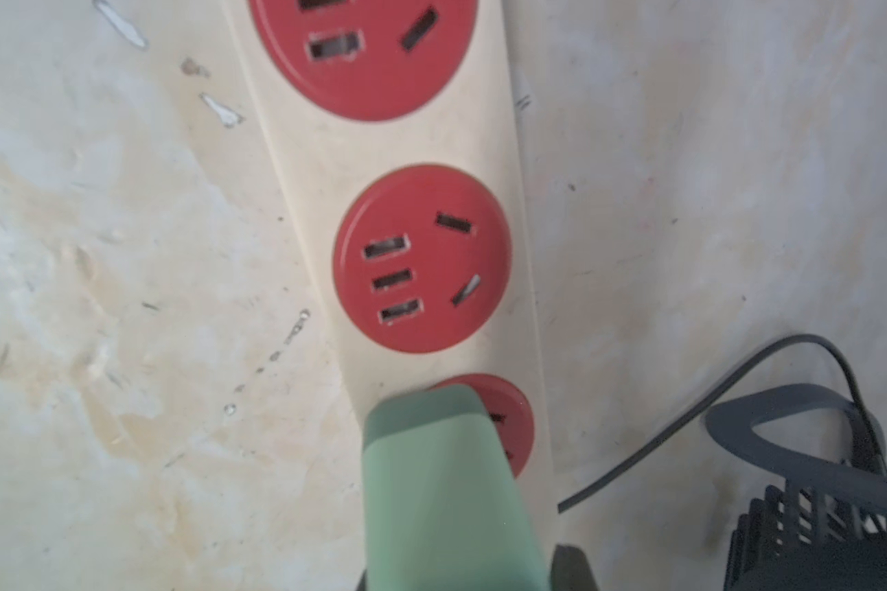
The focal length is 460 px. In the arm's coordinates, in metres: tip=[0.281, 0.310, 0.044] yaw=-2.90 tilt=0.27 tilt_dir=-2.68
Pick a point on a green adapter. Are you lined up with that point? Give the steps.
Green adapter: pixel (448, 522)
Going straight down, the gripper lands at: (396, 437)
Error right in the picture ≈ -0.001 m
Error up in the picture ≈ 0.028 m, after correcting for the viewing angle (in raw pixels, the point is below the landing spot)
Picture right, in the arm's axes = (cos(yaw), sin(yaw)) = (cos(-2.90), sin(-2.90)) = (-0.971, -0.239)
Picture up, in the arm's axes = (-sin(yaw), cos(yaw)) = (0.239, -0.971)
Move = error right × picture right + error up × picture up = -0.001 × (-0.971, -0.239) + 0.028 × (0.239, -0.971) = (0.008, -0.027) m
Goal = tip + move = (0.281, 0.310) + (0.008, -0.027) = (0.289, 0.283) m
Length of the move = √(0.008² + (-0.027)²) = 0.028 m
Lined up (within 0.02 m)? 0.028 ≥ 0.02, so no
